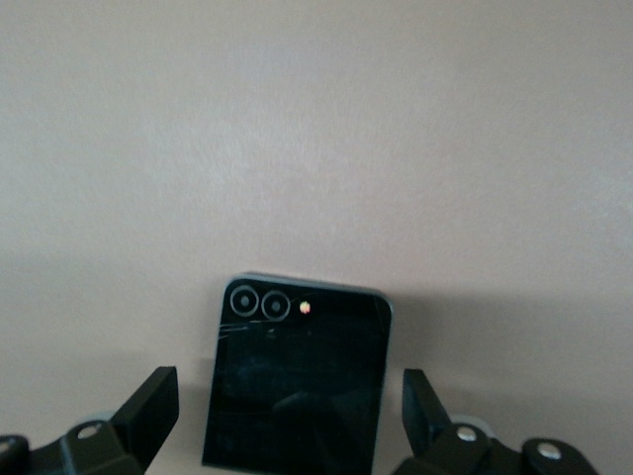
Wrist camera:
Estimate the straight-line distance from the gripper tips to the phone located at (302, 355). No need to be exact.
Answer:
The fingertips are 0.01 m from the phone located at (302, 355).
